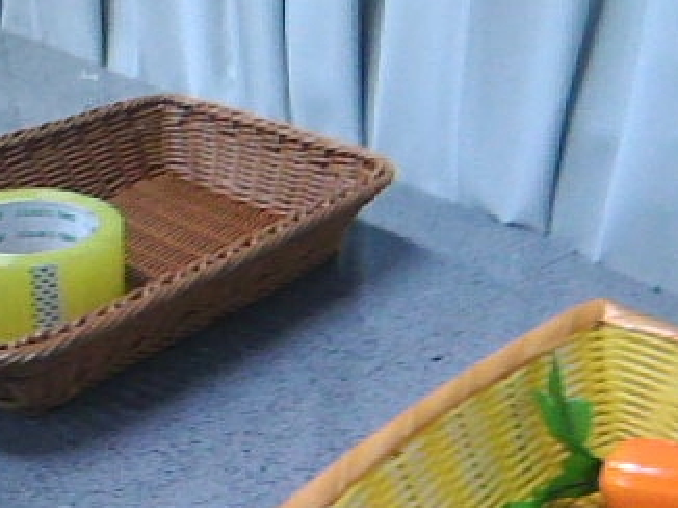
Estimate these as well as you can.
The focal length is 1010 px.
The range from the camera to pixel (7, 198) is 25 inches.
Checking pixel (244, 377) against pixel (186, 211), the one with less depth is pixel (244, 377).
Measured in 3D, the distance from pixel (215, 379) to pixel (346, 19) is 14 inches.
In this photo, of pixel (215, 379) and pixel (346, 19), the more distant one is pixel (346, 19).
